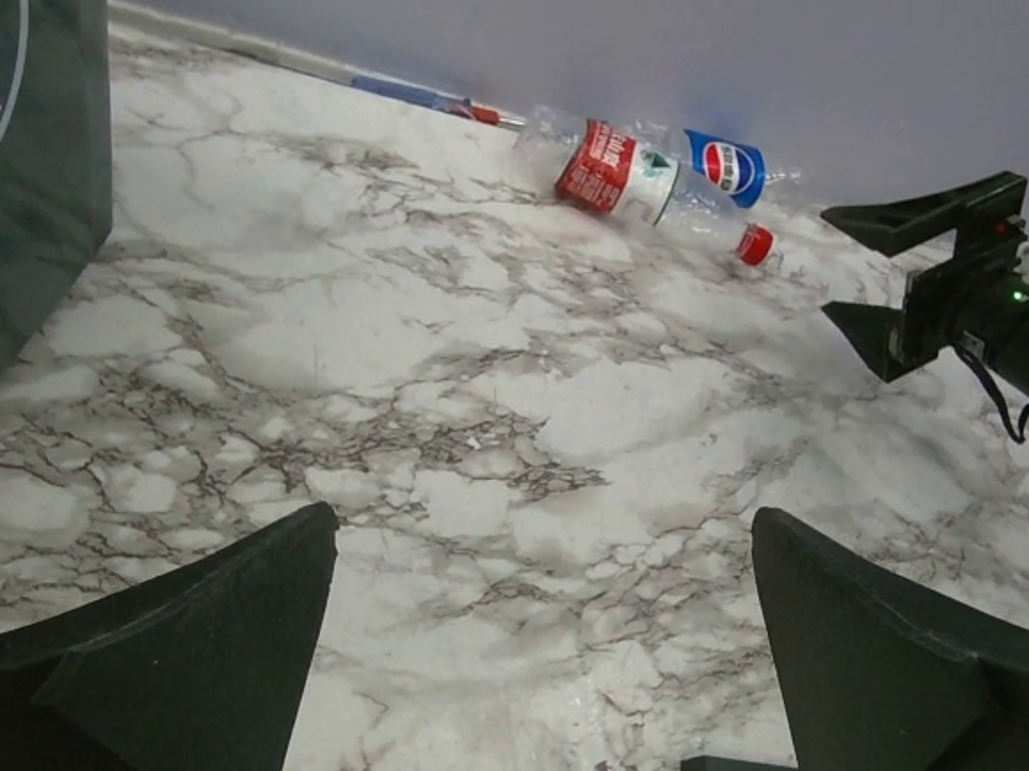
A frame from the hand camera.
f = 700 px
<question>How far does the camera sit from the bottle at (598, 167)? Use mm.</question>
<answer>Approx. 539 mm.</answer>
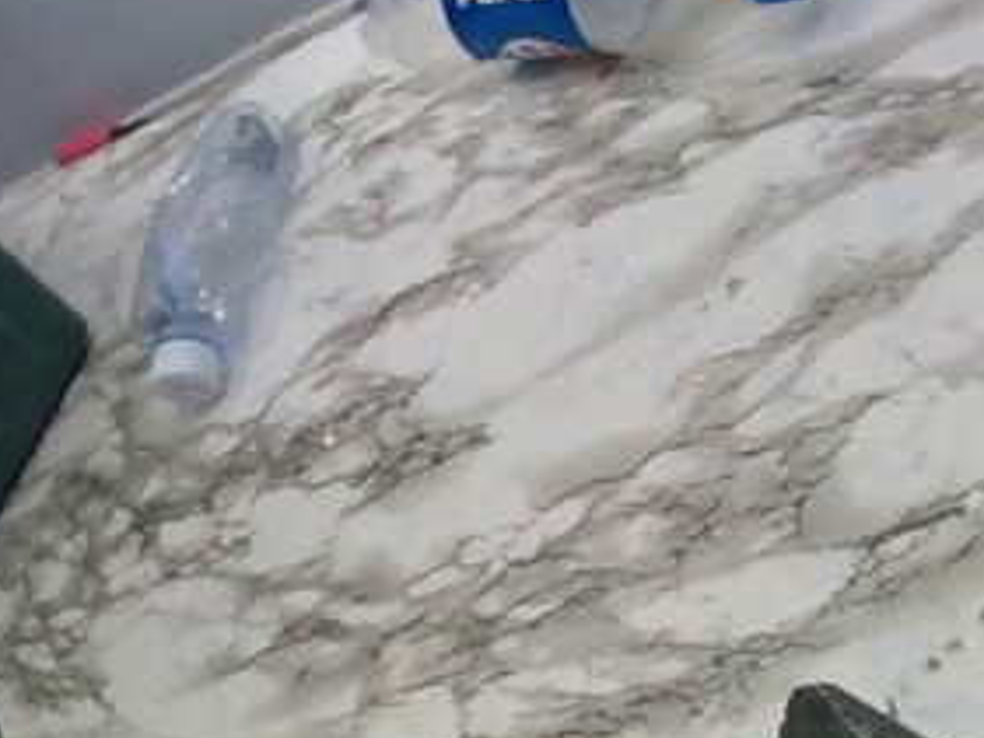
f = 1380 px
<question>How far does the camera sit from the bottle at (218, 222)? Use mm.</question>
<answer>Approx. 699 mm.</answer>
